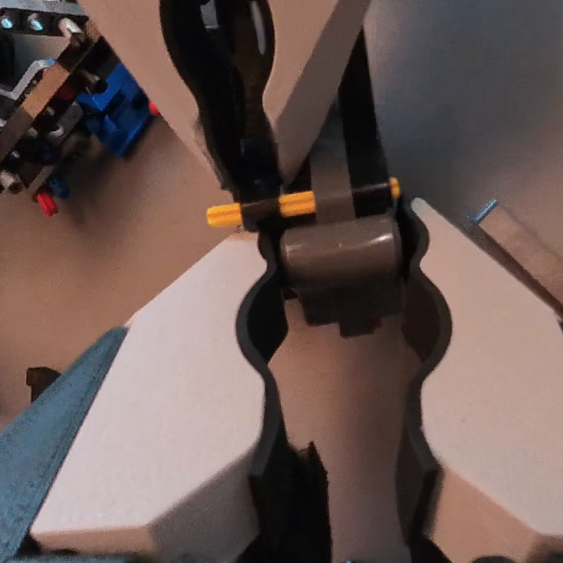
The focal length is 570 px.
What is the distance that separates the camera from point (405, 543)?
5.96 inches

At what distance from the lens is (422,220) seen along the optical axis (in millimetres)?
116

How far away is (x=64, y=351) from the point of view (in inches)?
8.71

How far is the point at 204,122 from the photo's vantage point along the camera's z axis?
0.11m

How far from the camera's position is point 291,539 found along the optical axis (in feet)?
0.53

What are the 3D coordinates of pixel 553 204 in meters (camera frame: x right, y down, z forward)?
(0.069, -0.019, 0.135)

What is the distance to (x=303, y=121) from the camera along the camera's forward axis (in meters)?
0.11

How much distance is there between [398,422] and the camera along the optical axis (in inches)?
6.06

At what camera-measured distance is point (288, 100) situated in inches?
4.05

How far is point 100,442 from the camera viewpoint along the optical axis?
0.253 feet
